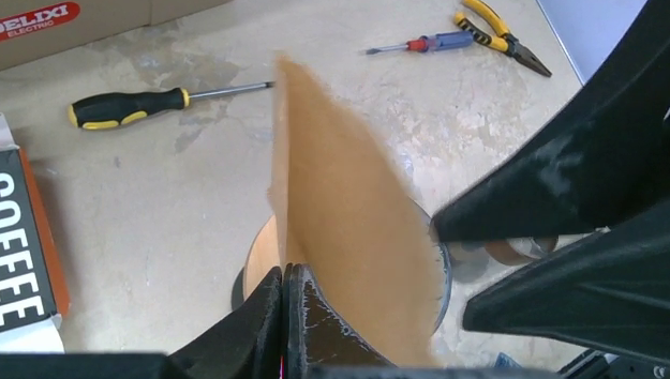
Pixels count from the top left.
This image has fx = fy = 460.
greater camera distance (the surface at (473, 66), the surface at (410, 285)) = surface at (473, 66)
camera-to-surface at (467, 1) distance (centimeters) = 63.5
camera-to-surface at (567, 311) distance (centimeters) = 13.9
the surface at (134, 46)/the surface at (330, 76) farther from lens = surface at (330, 76)
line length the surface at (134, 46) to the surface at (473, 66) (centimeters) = 41.6
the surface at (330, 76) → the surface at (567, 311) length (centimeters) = 42.5
